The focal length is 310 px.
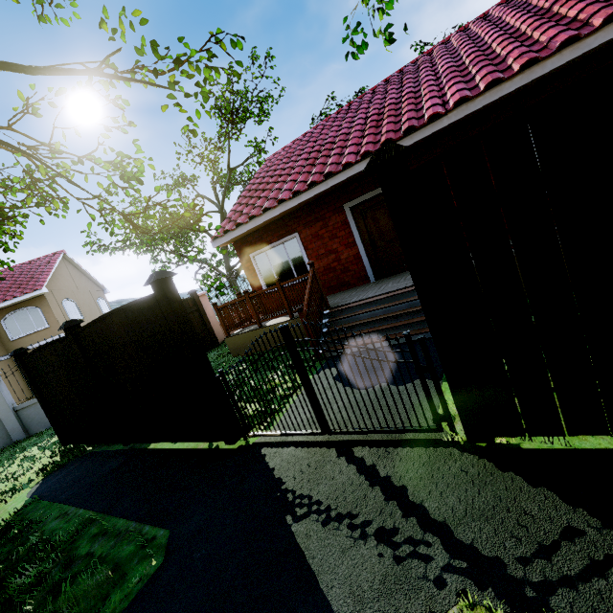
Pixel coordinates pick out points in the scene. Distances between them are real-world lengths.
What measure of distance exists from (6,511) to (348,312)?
7338 millimetres

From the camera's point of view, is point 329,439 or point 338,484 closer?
point 338,484

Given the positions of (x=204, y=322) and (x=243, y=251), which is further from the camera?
(x=204, y=322)

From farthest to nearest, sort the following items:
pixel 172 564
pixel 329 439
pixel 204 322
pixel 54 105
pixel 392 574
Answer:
1. pixel 204 322
2. pixel 329 439
3. pixel 172 564
4. pixel 54 105
5. pixel 392 574

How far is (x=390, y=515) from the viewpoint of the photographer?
7.93 feet

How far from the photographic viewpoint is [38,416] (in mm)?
10852

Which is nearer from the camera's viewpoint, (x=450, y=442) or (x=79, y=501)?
(x=450, y=442)

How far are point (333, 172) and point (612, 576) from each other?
7554 mm

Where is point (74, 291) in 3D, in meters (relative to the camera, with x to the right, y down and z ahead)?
(-17.71, -1.13, 23.38)

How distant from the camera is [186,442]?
500cm

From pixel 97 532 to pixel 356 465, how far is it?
3329mm

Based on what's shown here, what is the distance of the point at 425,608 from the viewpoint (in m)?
1.77

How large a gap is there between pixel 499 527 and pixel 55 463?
344 inches

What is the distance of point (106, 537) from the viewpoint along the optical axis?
3559mm

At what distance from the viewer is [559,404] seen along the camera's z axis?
2.36 metres

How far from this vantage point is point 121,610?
256cm

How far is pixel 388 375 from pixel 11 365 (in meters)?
24.2

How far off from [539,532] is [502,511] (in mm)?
228

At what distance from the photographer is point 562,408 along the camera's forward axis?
2.35m

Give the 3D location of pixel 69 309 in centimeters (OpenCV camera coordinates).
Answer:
(-1669, 24, 2158)

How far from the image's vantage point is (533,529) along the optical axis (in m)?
1.95

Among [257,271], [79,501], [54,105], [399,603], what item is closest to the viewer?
[399,603]

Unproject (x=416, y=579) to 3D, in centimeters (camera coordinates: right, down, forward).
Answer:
(69, 171, 192)
